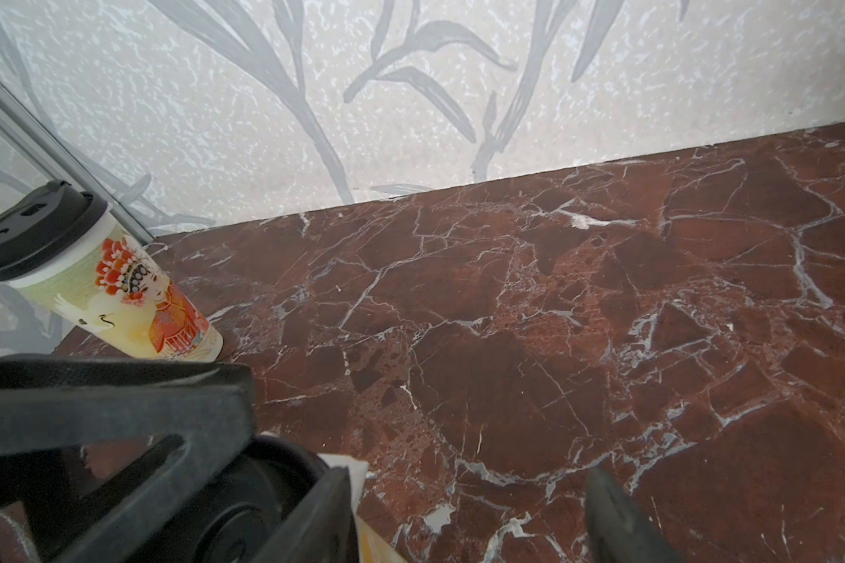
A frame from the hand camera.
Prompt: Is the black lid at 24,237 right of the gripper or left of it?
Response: left

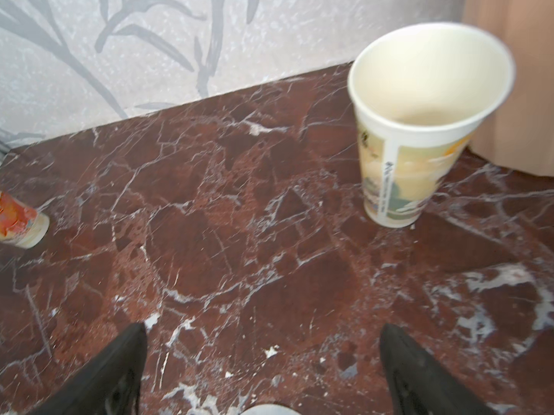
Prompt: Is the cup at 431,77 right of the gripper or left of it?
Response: right

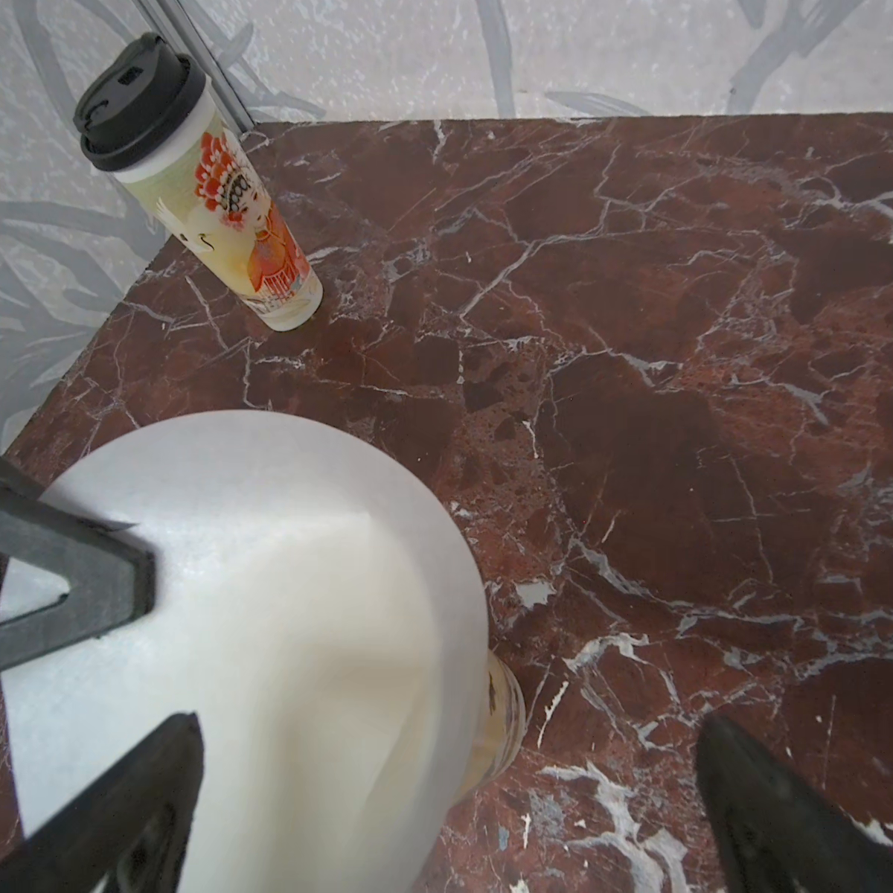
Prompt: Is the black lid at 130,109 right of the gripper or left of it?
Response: left

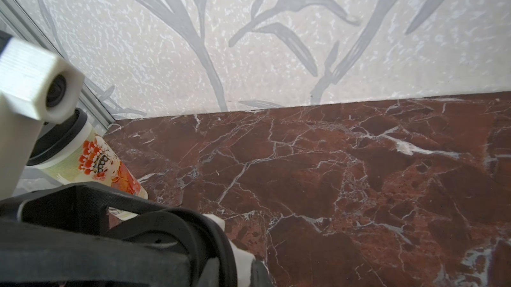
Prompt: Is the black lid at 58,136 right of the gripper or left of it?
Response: left

